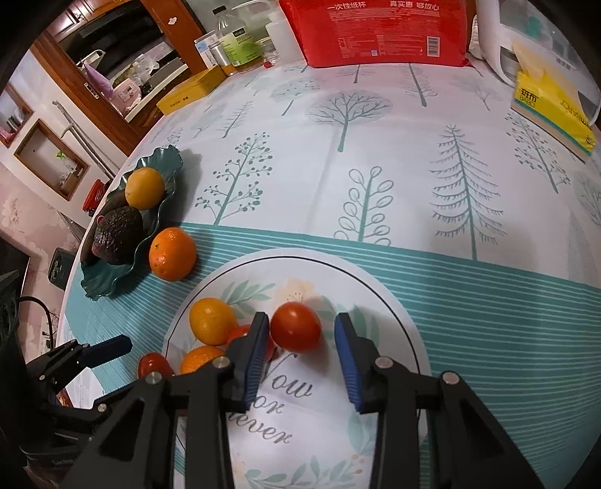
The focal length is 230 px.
How far is it from the spot at <112, 236> over to the spot at <315, 151>? [m] Answer in JSON.
Answer:
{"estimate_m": 0.220}
How far is it from the spot at <156, 350> over to the spot at <477, 236>? [m] Answer in JSON.
Answer:
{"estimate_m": 0.271}
How far is it from the spot at <317, 111> over to the spot at <328, 345>? [m] Answer in JSON.
Answer:
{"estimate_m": 0.240}
What is the distance between the camera and the spot at <112, 236>? [m] Answer in JSON.
Answer:
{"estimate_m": 0.175}
Could you estimate how far the spot at <477, 236> is from the camera? [m] Answer in JSON.
Answer:
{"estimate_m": 0.122}
depth of the spot at <328, 345>
[m] Answer in JSON.
Answer:
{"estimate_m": 0.128}
Which one is more distant from the lens: the spot at <310, 208> or the spot at <315, 151>? Answer in JSON.
Answer:
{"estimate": "spot at <315, 151>"}
Find the distance between the spot at <156, 350> and the camera. [m] Answer in JSON.
Answer:
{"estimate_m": 0.164}
